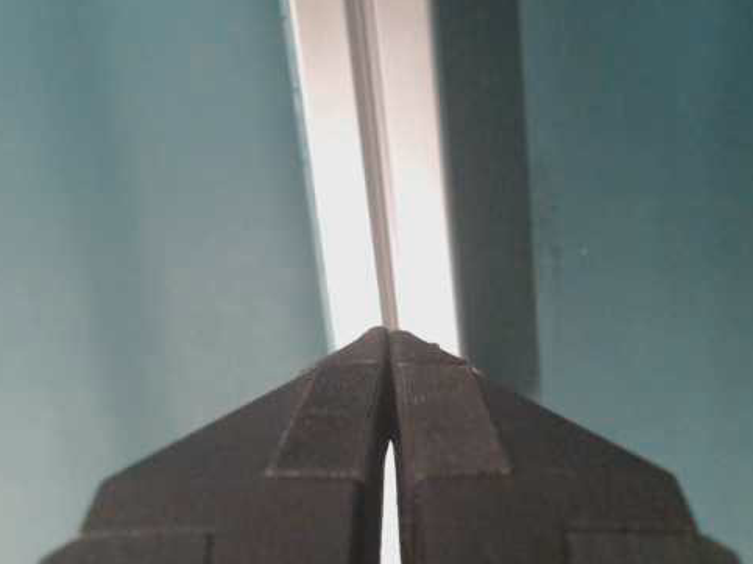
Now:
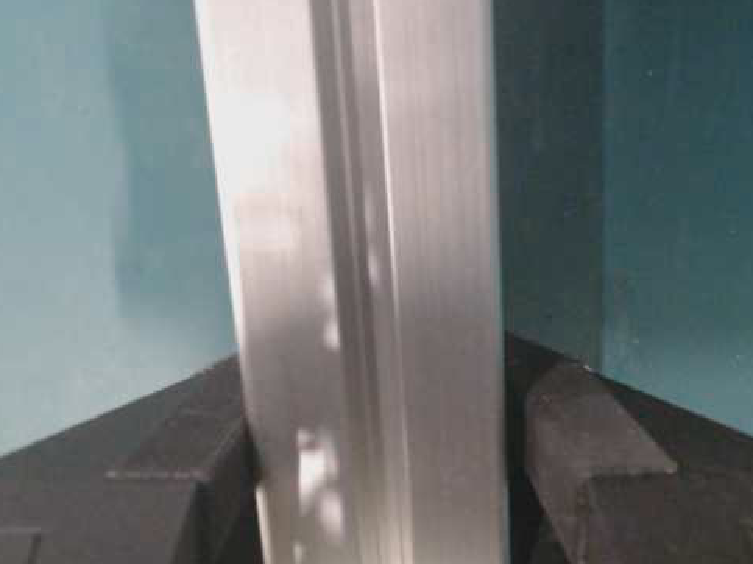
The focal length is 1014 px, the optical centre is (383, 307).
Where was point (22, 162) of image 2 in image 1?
[176, 93]
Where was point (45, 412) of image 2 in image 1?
[188, 249]
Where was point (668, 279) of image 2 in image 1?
[566, 155]
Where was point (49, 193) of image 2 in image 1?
[192, 112]
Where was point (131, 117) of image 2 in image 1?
[241, 64]
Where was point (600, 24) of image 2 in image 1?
[516, 0]
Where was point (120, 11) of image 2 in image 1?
[235, 1]
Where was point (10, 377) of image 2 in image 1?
[167, 228]
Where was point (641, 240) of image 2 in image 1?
[548, 131]
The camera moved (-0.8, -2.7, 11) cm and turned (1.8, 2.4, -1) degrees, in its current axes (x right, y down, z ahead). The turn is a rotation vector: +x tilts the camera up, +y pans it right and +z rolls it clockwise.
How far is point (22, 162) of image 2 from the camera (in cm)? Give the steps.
In image 1: (176, 93)
Lens distortion: small
Corrected for the turn = (176, 93) rotated by (-1.8, -2.4, 1) degrees = (136, 120)
Parallax in x = 136 − 22 = 114 px
Pixels from centre = 136 − 383 = -247 px
Depth = (focal length × move right − pixels from centre × move ahead) / parallax = (1014 × (-0.8) − (-247) × 11) / 114 = (-811.2 − (-2717)) / 114 = 1905.8 / 114 = 16.7 cm
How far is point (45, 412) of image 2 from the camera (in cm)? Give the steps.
In image 1: (188, 249)
Lens distortion: small
Corrected for the turn = (188, 249) rotated by (-1.8, -2.4, 1) degrees = (145, 277)
Parallax in y = 277 − 412 = -135 px
Pixels from centre = 277 − 307 = -30 px
Depth = (focal length × move down − pixels from centre × move ahead) / parallax = (1014 × (-2.7) − (-30) × 11) / (-135) = (-2737.8 − (-330)) / (-135) = -2407.8 / (-135) = 17.8 cm
